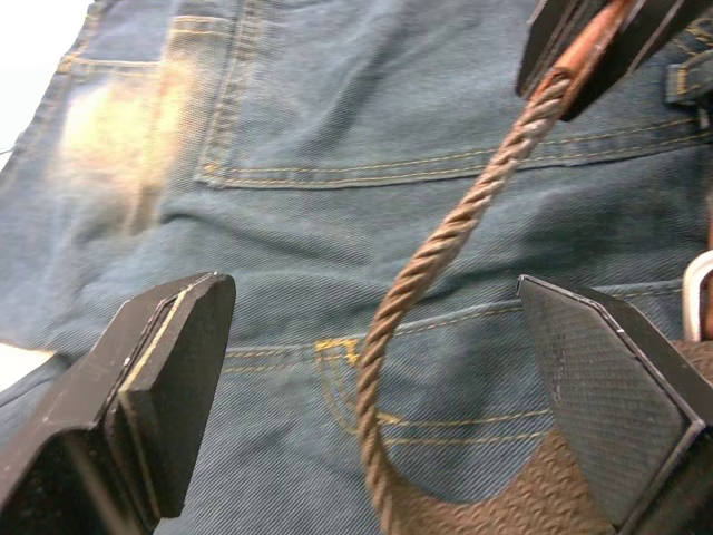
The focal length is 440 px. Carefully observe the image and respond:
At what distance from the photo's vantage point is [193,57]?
0.792 feet

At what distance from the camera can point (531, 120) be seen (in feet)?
0.328

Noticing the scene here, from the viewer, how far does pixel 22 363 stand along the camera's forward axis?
237 mm

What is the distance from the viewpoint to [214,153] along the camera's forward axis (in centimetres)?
21.9

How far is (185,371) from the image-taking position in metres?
0.071

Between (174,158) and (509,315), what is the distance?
6.81 inches

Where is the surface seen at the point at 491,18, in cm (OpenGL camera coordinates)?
(6.4, 11.6, -20.6)

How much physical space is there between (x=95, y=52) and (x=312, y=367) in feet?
1.049

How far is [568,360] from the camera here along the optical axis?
84 mm

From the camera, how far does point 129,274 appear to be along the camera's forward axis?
0.203m

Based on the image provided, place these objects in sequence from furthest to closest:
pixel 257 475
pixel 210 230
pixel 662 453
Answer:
pixel 210 230 → pixel 257 475 → pixel 662 453

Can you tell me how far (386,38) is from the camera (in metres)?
0.220

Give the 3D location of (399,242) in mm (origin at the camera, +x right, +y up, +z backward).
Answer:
(18, 9, -177)

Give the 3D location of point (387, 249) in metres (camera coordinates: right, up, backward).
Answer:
(0.013, 0.006, -0.178)

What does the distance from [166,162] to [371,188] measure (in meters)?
0.106

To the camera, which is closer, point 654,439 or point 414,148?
point 654,439

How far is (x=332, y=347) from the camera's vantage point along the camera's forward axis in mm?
167

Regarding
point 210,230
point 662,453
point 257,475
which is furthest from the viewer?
point 210,230

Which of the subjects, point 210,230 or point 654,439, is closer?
point 654,439

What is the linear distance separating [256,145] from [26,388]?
173 mm

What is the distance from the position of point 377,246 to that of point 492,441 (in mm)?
84

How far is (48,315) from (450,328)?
19.1cm
